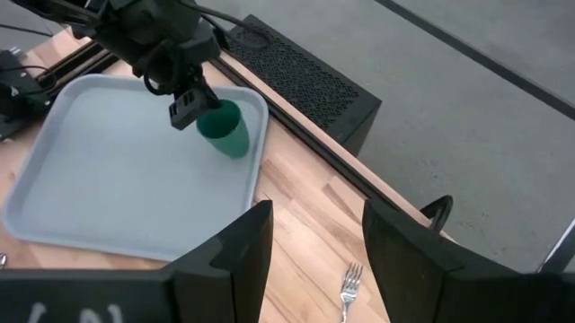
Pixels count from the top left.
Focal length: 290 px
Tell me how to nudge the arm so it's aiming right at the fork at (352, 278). Go 94 millimeters right and 298 millimeters down.
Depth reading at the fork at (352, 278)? Estimated at 487 millimeters.
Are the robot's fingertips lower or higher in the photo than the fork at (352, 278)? The robot's fingertips are higher in the photo.
